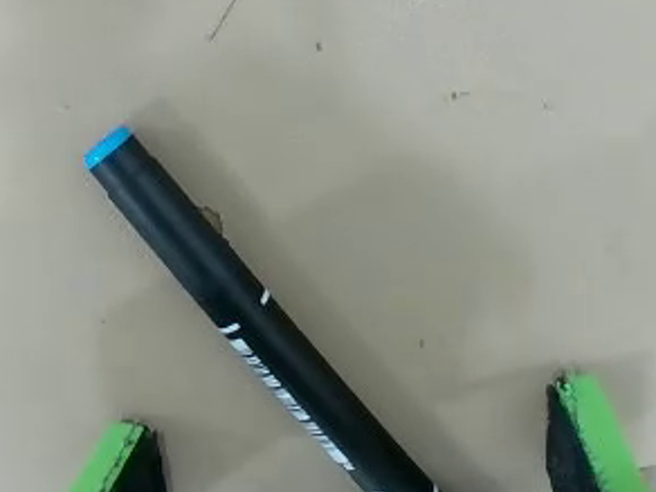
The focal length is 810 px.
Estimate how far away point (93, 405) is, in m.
0.142
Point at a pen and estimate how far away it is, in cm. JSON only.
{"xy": [306, 405], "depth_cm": 13.4}
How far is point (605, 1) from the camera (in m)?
0.125
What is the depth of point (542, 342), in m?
0.143
